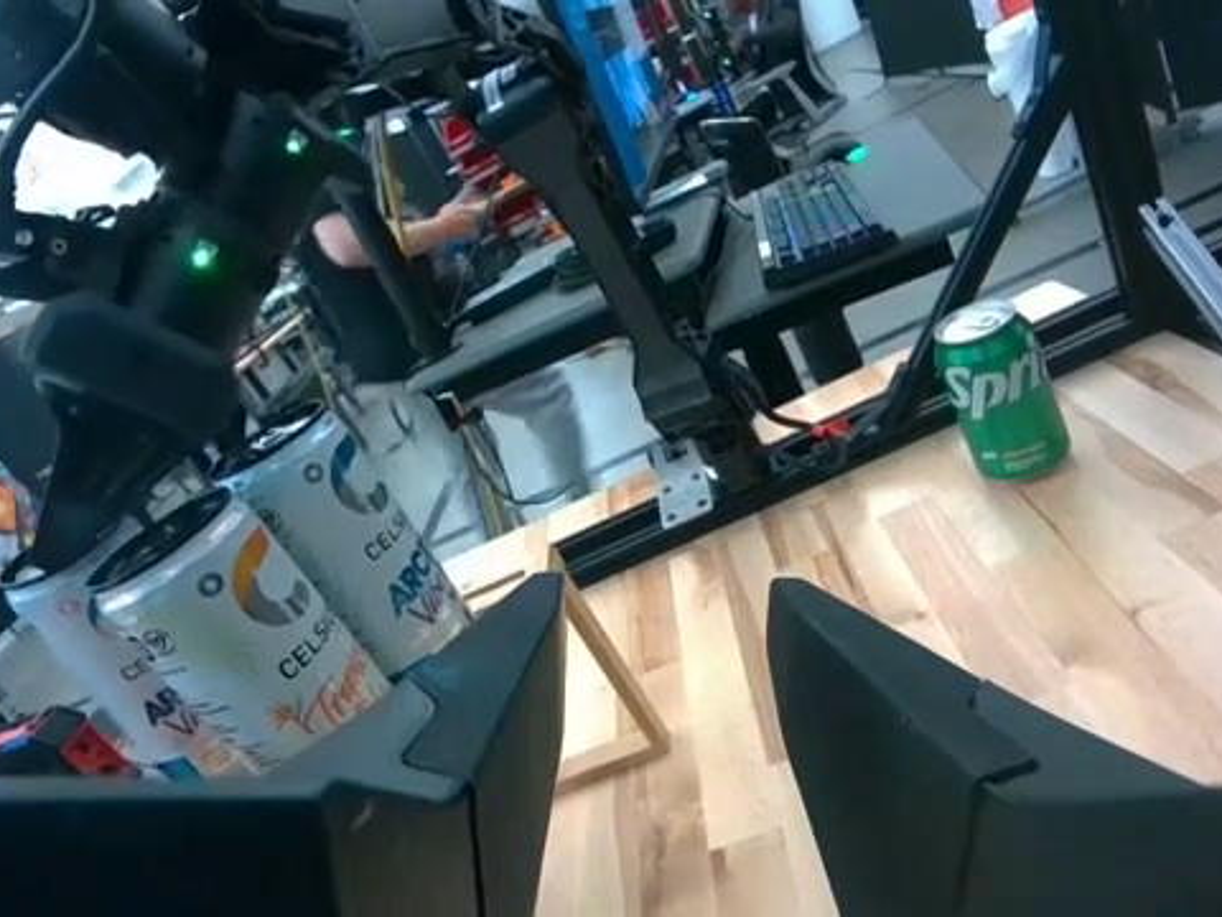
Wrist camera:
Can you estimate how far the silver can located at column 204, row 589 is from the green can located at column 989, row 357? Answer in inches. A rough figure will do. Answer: 20 in
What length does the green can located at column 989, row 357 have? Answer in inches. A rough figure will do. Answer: 5 in
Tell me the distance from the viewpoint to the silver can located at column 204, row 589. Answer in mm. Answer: 262 mm
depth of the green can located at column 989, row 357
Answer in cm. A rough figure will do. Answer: 55 cm
